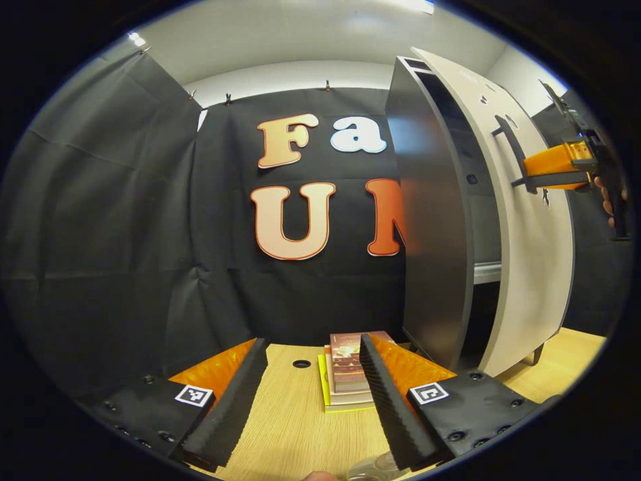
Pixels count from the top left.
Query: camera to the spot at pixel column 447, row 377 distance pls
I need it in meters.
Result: 0.071 meters
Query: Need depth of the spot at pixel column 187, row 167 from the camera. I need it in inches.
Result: 28.3 inches
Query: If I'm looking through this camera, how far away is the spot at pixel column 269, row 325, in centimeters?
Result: 76.9 centimeters
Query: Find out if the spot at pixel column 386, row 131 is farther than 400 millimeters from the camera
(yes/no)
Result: Yes
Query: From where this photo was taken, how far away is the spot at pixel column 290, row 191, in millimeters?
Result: 767 millimeters
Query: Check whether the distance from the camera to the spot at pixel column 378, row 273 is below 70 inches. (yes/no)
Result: Yes
